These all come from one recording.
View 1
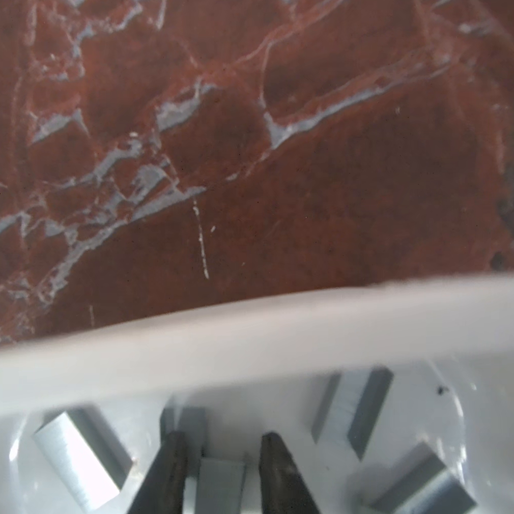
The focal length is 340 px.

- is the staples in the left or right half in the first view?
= left
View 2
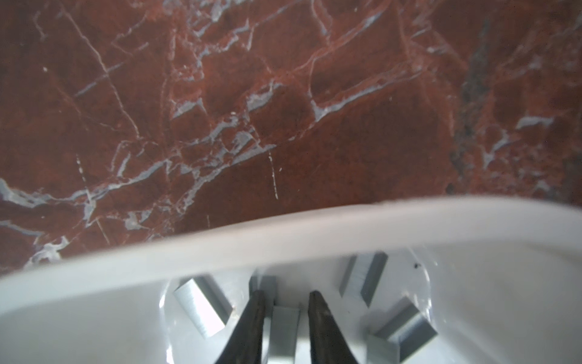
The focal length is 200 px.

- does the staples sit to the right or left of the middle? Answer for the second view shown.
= left
